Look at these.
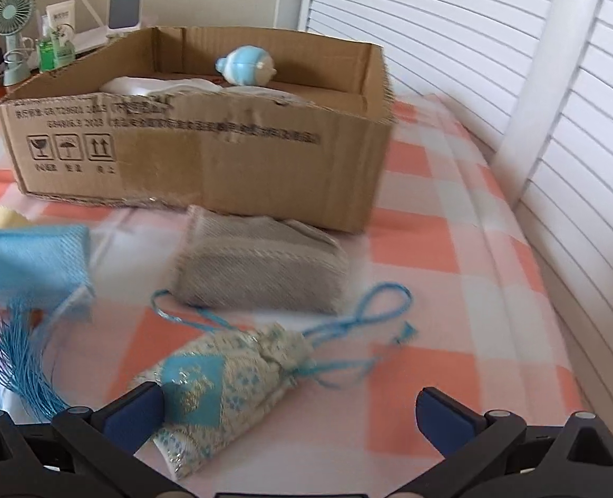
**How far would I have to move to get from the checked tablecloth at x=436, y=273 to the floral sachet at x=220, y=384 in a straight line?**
14.0 centimeters

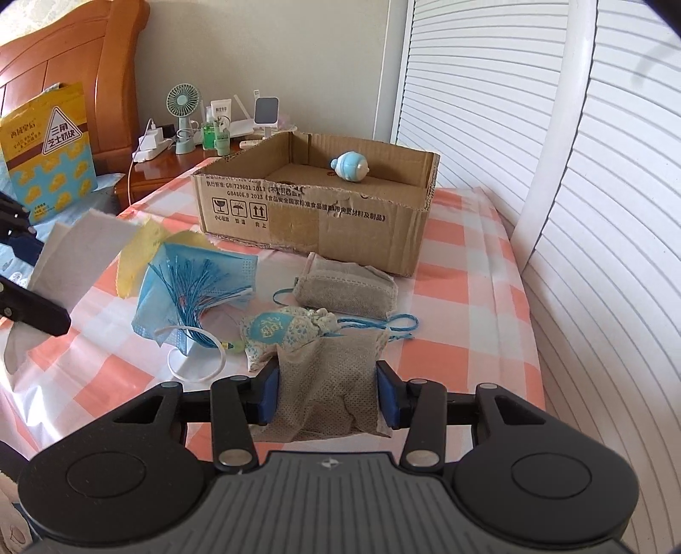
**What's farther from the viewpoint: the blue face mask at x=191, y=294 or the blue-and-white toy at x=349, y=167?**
the blue-and-white toy

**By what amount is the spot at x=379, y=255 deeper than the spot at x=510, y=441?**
23.1 centimeters

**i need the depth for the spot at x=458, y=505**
4.5 centimeters

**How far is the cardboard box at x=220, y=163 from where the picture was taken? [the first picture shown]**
20.3 centimeters

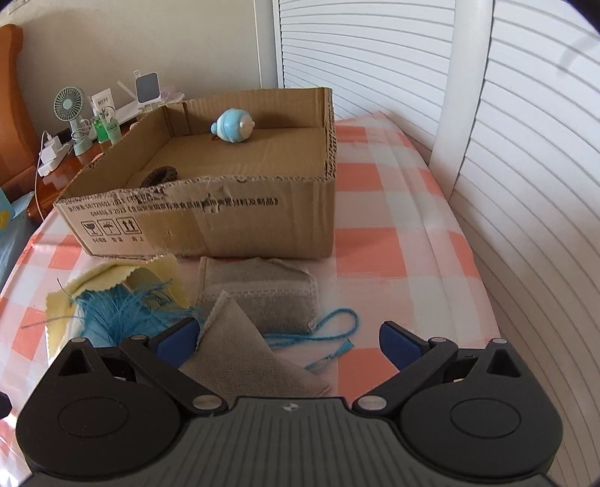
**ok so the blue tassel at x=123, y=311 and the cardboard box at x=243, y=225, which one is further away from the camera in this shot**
the cardboard box

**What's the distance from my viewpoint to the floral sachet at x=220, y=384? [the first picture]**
13.0 centimeters

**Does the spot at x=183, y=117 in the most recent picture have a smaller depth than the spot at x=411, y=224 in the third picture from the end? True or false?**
false

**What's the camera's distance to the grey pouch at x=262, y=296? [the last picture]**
18.4 centimeters

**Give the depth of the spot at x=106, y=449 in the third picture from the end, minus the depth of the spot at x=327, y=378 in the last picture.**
-8.9 centimeters

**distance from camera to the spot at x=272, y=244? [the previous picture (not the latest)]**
32.5 centimeters

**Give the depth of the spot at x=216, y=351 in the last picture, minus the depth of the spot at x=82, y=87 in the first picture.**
-15.9 centimeters

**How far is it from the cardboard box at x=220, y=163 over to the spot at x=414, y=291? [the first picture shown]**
12.4 centimeters

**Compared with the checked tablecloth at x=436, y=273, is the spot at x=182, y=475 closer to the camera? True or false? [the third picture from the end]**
true

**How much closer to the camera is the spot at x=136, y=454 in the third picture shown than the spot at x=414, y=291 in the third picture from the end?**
16.6 centimeters

